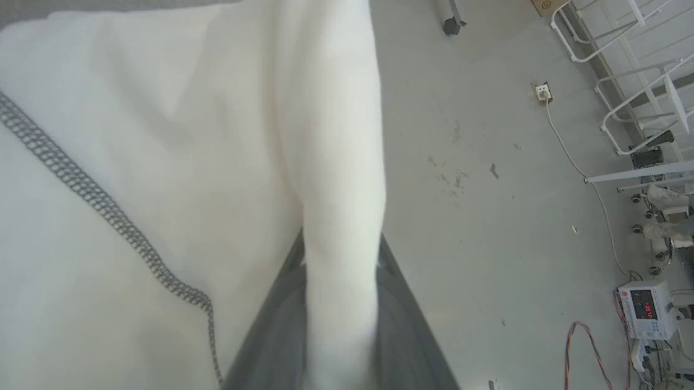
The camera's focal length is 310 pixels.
does the camera sit more than 200 centimetres from the surface at 517,112
Write 1 for yes and 0 for no. 0
The surface at 641,350 — depth? Around 151 centimetres.
which is deeper the surface at 629,308 or the surface at 566,36 The surface at 566,36.
